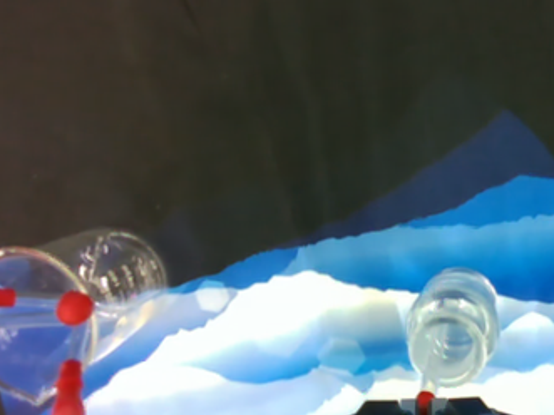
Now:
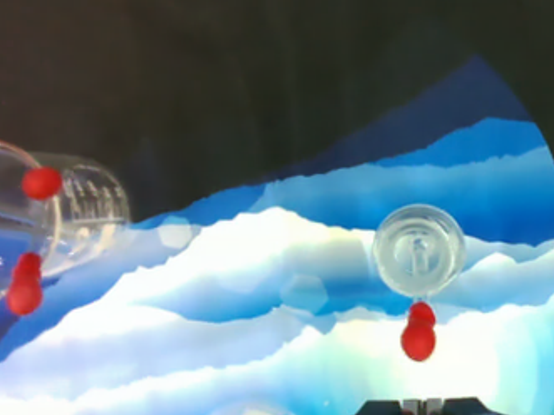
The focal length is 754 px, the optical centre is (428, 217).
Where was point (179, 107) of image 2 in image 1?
[207, 173]
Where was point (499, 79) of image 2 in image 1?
[531, 136]
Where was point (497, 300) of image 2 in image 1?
[535, 360]
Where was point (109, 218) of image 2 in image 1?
[146, 295]
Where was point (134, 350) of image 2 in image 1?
[181, 408]
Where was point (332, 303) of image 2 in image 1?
[369, 363]
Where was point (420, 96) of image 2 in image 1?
[450, 155]
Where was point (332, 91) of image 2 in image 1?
[359, 152]
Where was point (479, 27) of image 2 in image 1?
[509, 82]
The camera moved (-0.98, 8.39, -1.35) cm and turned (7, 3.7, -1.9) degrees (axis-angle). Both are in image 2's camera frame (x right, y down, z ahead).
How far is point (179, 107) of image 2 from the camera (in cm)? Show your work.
In image 1: (207, 173)
Lens distortion: small
Corrected for the turn = (207, 173) rotated by (-7, -3.7, 1.9) degrees = (153, 257)
Parallax in y = 257 - 107 = 150 px
Pixels from centre = 257 - 217 = 40 px
Depth = (focal length · move down - pixels from centre · move ahead) / parallax = (754 · 8.39 - 40 · (-1.35)) / 150 = (6326.06 - (-54)) / 150 = 6380.06 / 150 = 42.5 cm
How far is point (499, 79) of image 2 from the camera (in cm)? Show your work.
In image 1: (531, 136)
Lens distortion: small
Corrected for the turn = (531, 136) rotated by (-7, -3.7, 1.9) degrees = (482, 231)
Parallax in y = 231 - 79 = 152 px
Pixels from centre = 231 - 217 = 14 px
Depth = (focal length · move down - pixels from centre · move ahead) / parallax = (754 · 8.39 - 14 · (-1.35)) / 152 = (6326.06 - (-18.9)) / 152 = 6344.96 / 152 = 41.7 cm
